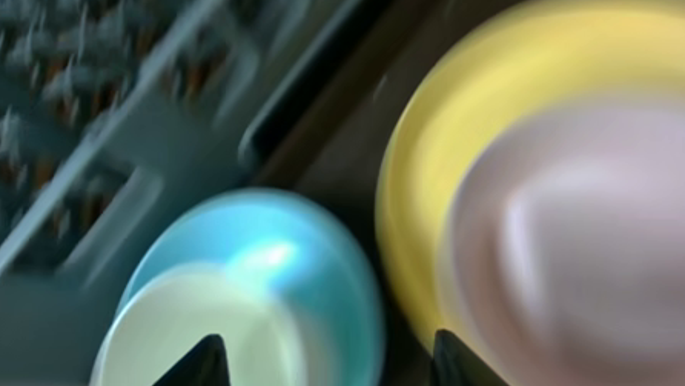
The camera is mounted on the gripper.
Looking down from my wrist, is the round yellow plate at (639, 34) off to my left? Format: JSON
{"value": false}
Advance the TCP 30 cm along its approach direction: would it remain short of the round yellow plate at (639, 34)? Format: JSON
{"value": false}
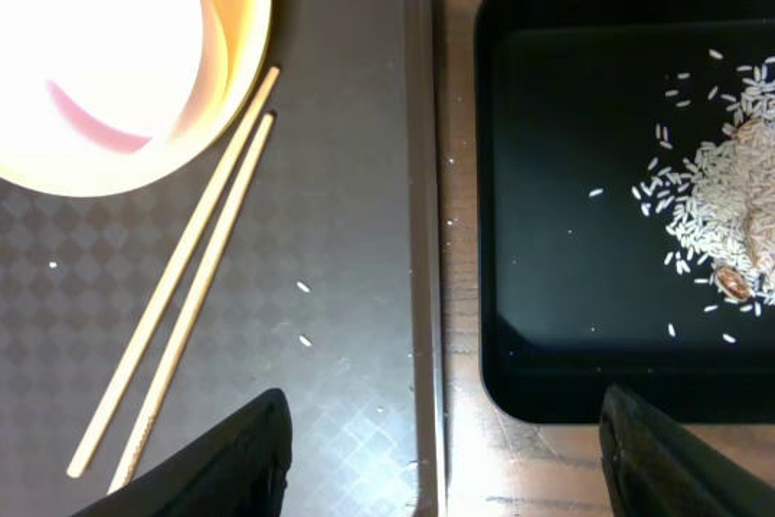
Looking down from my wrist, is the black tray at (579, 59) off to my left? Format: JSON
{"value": false}
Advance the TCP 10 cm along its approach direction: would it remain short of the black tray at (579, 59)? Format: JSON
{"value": true}
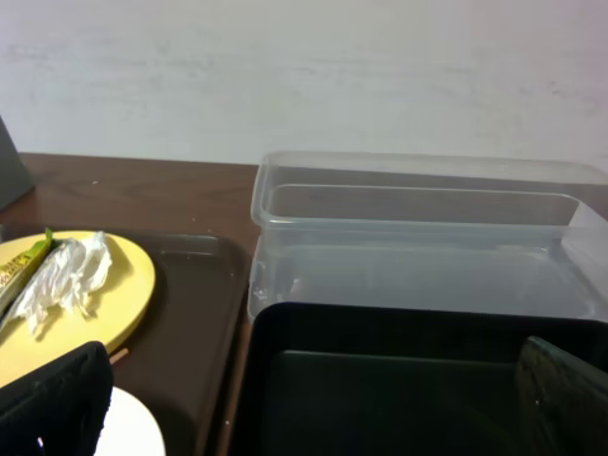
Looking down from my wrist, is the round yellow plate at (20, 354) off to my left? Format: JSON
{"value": true}
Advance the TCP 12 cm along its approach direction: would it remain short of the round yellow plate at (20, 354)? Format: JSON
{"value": true}
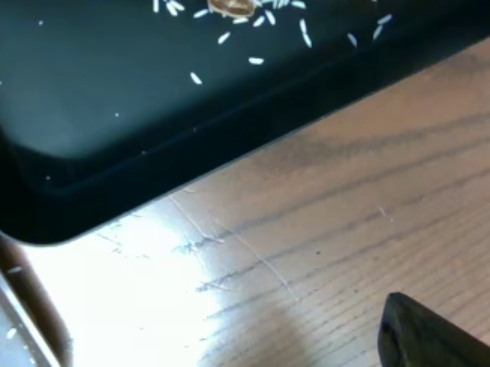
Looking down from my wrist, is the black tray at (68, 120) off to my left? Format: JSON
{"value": true}
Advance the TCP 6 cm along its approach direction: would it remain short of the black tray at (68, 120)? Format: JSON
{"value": true}
